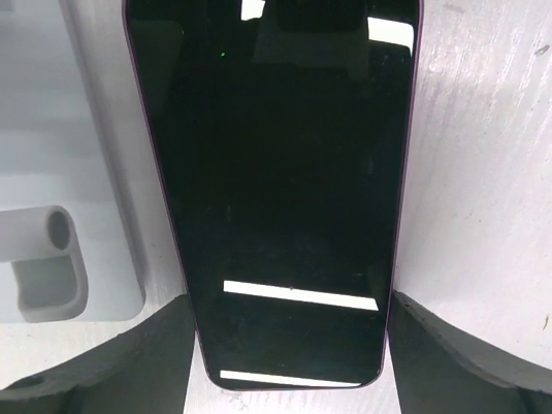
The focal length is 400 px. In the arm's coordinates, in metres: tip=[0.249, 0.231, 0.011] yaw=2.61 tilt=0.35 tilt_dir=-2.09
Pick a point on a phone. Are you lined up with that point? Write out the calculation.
Phone: at (277, 100)
Where the gripper would land: (291, 300)
Offset right in the picture ~ -0.002 m
Offset up in the picture ~ 0.073 m
Picture right, in the arm's axes = (cos(yaw), sin(yaw)) = (cos(2.61), sin(2.61)) = (-0.862, 0.507)
Picture up, in the arm's axes = (-sin(yaw), cos(yaw)) = (-0.507, -0.862)
Move = offset right * picture right + offset up * picture up = -0.002 * (-0.862, 0.507) + 0.073 * (-0.507, -0.862) = (-0.035, -0.064) m
Goal = tip + move = (0.249, 0.231) + (-0.035, -0.064) = (0.214, 0.167) m
Distance to move = sqrt((-0.035)**2 + (-0.064)**2) = 0.073 m
Lined up (within 0.02 m)? 0.073 >= 0.02, so no
